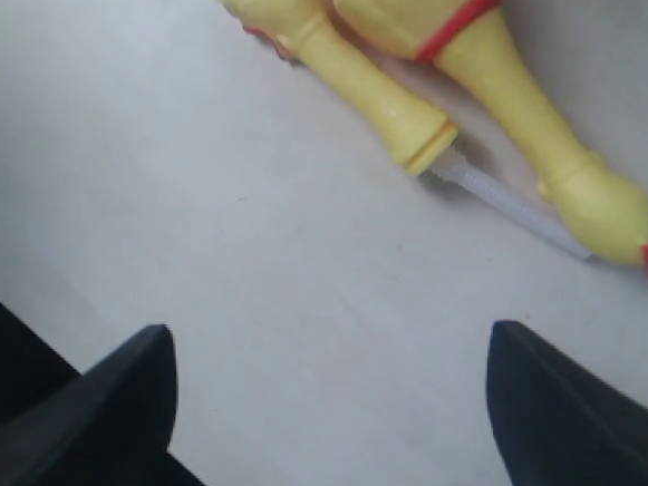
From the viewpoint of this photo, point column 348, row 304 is 32.3 cm away.
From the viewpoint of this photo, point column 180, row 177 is 33.3 cm away.
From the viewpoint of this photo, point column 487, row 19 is 24.5 cm away.
